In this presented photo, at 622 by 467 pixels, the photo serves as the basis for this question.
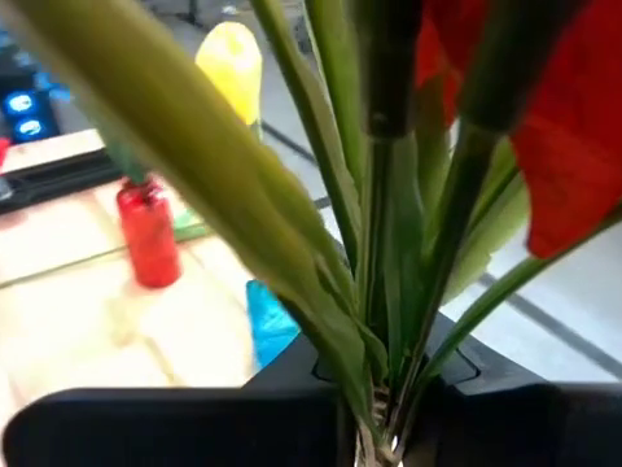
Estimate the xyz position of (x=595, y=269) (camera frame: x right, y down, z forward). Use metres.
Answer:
(1.320, 0.165, 1.862)

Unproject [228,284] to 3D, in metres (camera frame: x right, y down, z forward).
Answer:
(-0.097, 0.061, 0.511)

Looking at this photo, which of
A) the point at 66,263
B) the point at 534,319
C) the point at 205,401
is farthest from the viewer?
the point at 534,319

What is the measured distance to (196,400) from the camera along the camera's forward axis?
3.5cm

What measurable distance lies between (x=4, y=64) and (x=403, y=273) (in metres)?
2.243

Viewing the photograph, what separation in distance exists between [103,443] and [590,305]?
2047mm

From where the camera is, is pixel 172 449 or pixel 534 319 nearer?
pixel 172 449

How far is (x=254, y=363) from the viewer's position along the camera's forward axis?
428mm

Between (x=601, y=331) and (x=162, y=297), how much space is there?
173.5 cm

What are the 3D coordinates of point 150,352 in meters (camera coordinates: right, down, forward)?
(-0.159, 0.118, 0.433)

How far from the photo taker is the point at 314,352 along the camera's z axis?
0.069 meters

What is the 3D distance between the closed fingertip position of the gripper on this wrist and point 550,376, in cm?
161.8

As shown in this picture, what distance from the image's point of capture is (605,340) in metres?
1.546

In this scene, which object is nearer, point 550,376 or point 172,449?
point 172,449

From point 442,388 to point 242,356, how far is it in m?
0.396

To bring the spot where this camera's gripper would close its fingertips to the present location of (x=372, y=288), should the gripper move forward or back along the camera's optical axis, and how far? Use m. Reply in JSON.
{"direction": "back", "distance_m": 0.034}

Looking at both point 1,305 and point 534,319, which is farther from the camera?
point 534,319

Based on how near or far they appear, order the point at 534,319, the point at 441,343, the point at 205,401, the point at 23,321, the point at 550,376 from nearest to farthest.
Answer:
the point at 205,401
the point at 441,343
the point at 23,321
the point at 550,376
the point at 534,319

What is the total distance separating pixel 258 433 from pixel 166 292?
19.26 inches

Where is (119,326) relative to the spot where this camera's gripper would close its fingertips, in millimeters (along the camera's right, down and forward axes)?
(-218, 79, 348)

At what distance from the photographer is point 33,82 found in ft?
6.114

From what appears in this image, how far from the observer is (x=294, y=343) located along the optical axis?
7.2cm

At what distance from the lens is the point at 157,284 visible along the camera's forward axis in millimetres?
495

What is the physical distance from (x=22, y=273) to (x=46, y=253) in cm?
3.5

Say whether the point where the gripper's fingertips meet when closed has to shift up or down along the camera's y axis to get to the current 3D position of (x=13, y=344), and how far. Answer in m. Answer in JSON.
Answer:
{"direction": "down", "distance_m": 0.091}

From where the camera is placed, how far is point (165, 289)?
1.635 ft

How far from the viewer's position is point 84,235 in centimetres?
56.2
